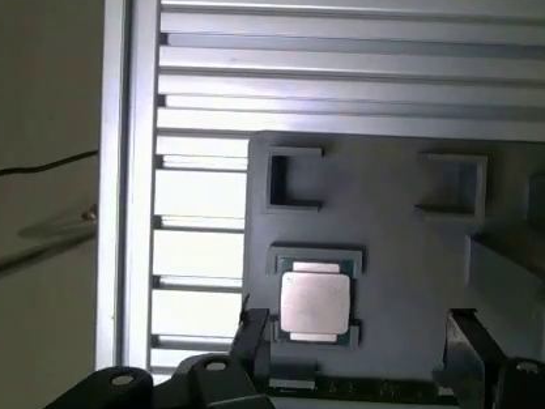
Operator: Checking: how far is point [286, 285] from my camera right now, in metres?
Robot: About 0.32 m.
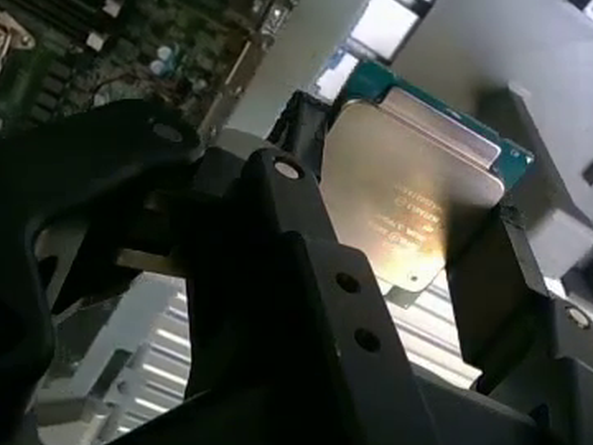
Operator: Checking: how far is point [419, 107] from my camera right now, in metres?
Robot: About 0.13 m.
